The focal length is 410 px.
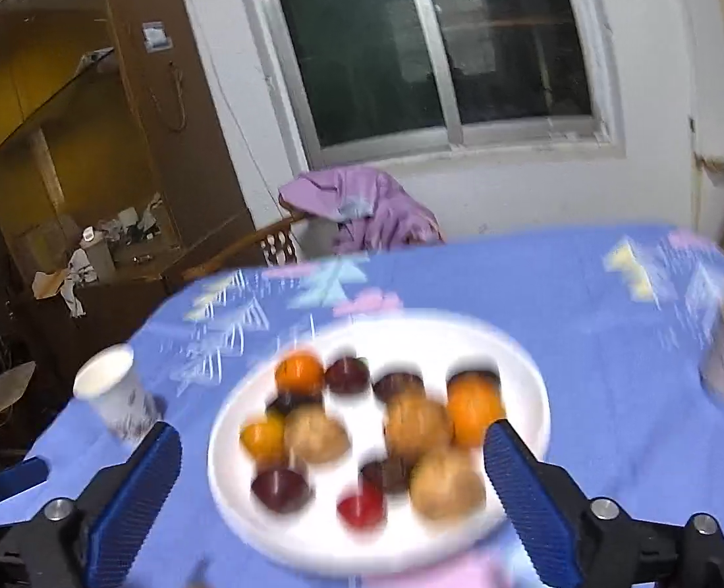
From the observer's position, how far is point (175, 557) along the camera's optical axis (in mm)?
231

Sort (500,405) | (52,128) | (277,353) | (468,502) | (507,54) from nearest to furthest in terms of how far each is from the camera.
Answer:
1. (468,502)
2. (500,405)
3. (277,353)
4. (507,54)
5. (52,128)

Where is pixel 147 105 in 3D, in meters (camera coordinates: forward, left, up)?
(0.996, 0.626, 0.577)

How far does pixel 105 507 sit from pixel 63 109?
72.35 inches

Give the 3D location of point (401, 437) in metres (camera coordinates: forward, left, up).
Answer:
(0.237, -0.025, -0.087)

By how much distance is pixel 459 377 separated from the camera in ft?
1.00

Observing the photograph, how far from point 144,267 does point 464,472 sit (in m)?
1.21

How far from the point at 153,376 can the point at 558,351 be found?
0.47m

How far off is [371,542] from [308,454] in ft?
0.26

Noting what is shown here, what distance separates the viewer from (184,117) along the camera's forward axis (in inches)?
45.90

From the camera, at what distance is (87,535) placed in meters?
0.06

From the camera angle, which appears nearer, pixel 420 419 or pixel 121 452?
pixel 420 419

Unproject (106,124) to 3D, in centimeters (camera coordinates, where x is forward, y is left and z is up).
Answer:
(133.5, 104.3, 72.4)

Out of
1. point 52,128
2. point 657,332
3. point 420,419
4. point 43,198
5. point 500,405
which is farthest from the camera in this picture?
point 43,198

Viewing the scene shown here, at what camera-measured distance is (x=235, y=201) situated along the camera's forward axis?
144.8 centimetres

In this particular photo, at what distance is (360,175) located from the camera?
1.11 m

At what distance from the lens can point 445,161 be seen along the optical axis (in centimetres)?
131.3

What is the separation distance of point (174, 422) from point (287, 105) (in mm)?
1311

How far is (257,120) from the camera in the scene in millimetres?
1349

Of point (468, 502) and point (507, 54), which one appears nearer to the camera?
point (468, 502)

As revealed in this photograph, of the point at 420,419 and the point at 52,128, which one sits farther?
the point at 52,128

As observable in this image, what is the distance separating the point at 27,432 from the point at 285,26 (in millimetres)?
1980

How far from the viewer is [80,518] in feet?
0.20
